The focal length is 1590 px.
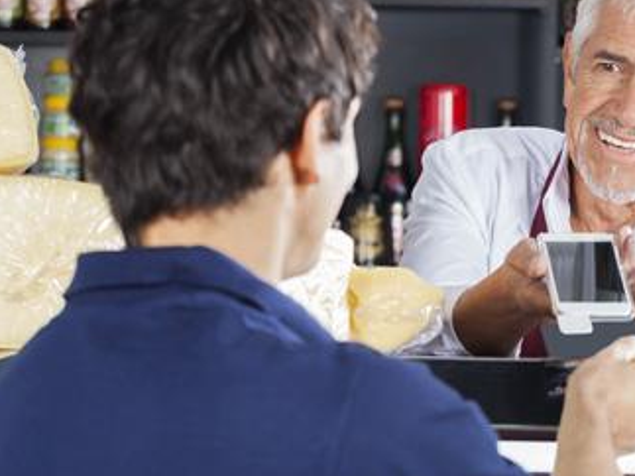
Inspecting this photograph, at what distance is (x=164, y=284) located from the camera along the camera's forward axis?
2.98 feet

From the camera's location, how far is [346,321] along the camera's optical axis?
55.8 inches

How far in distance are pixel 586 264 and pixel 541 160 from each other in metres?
0.82

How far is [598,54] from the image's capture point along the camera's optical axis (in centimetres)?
197

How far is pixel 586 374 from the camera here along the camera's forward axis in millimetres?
1092

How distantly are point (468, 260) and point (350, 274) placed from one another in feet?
1.91

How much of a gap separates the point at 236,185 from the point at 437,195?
1194 mm

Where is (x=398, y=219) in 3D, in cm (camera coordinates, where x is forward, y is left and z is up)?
(387, -20, 5)

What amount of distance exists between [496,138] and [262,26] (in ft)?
4.29

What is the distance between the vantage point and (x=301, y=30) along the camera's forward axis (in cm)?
90

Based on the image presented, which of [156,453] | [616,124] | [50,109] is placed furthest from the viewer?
[50,109]

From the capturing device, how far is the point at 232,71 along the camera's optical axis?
884mm

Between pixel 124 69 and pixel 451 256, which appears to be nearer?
pixel 124 69

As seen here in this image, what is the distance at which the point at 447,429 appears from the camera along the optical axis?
34.7 inches

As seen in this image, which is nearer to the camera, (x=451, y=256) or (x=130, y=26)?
(x=130, y=26)

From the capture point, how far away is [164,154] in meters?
0.90

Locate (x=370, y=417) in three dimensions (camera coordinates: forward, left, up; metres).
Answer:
(0.86, -0.03, -0.10)

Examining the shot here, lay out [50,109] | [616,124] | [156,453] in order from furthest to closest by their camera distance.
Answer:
[50,109] > [616,124] > [156,453]

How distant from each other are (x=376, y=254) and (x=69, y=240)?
8.13ft

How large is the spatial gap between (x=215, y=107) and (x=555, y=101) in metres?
2.96

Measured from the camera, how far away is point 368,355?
90 cm

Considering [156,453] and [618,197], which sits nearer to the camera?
[156,453]

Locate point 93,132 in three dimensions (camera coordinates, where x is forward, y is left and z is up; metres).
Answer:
(0.94, 0.13, 0.06)
